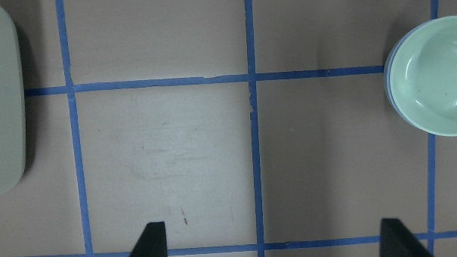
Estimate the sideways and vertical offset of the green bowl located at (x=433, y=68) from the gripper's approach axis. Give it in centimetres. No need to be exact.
right by 23 and up by 7

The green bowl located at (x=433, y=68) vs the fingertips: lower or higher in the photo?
higher

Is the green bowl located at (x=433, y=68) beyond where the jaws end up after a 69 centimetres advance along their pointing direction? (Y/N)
N

